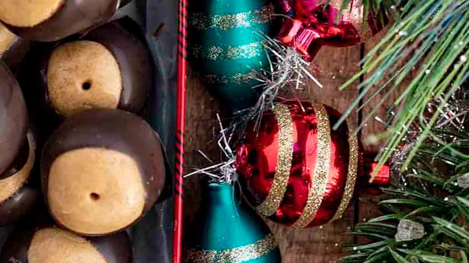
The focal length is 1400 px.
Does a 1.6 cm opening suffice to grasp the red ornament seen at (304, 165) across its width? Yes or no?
no

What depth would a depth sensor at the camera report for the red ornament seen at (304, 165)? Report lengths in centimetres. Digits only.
35.0

